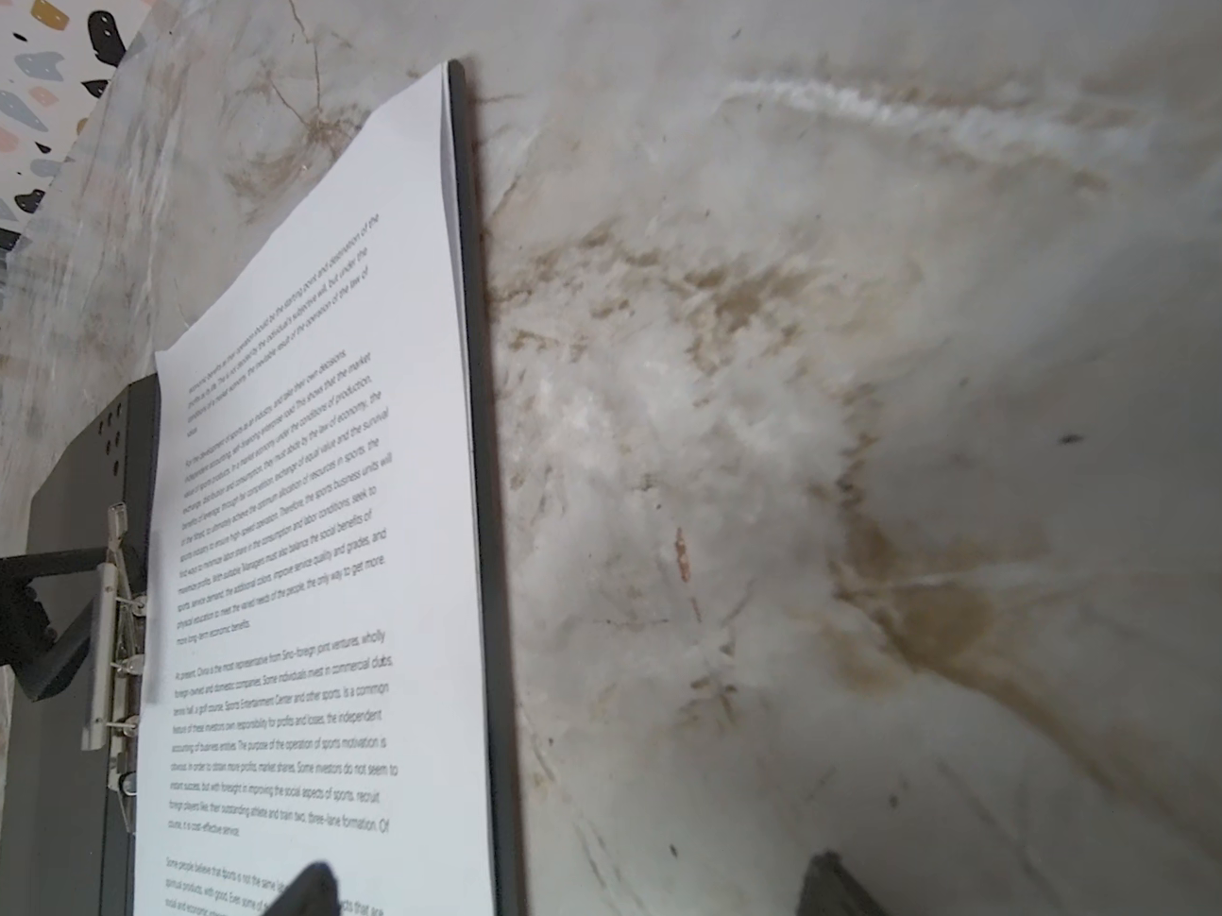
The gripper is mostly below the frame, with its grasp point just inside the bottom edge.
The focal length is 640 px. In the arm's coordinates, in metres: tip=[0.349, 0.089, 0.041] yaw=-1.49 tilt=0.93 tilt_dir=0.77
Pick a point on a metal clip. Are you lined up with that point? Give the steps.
Metal clip: at (115, 636)
Going straight down, the gripper lands at: (656, 855)
Offset right in the picture ≈ -0.269 m
Offset up in the picture ≈ 0.044 m
Picture right, in the arm's axes = (cos(yaw), sin(yaw)) = (cos(-1.49), sin(-1.49)) = (0.081, -0.997)
Picture up, in the arm's axes = (-sin(yaw), cos(yaw)) = (0.997, 0.081)
Move = offset right * picture right + offset up * picture up = -0.269 * (0.081, -0.997) + 0.044 * (0.997, 0.081) = (0.022, 0.272) m
Target = tip + move = (0.349, 0.089) + (0.022, 0.272) = (0.371, 0.361) m
Distance to move = sqrt(0.022^2 + 0.272^2) = 0.273 m
Lined up (within 0.02 m)? 0.273 >= 0.02, so no
